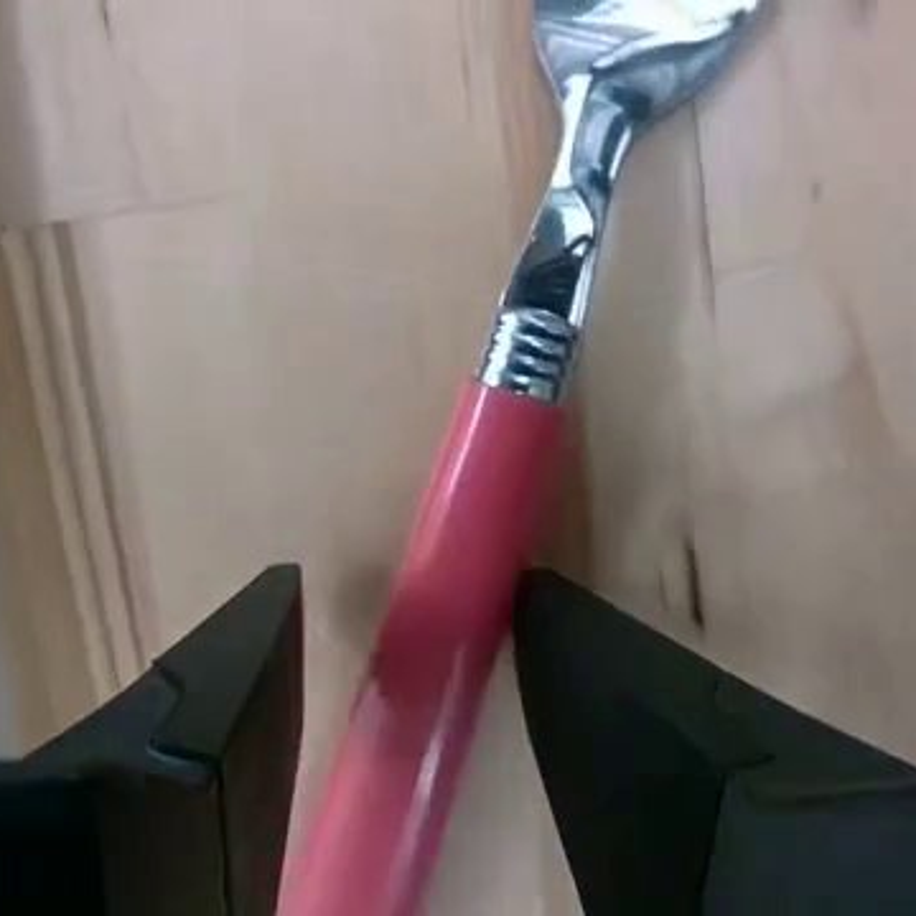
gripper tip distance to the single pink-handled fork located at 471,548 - 0.7 in
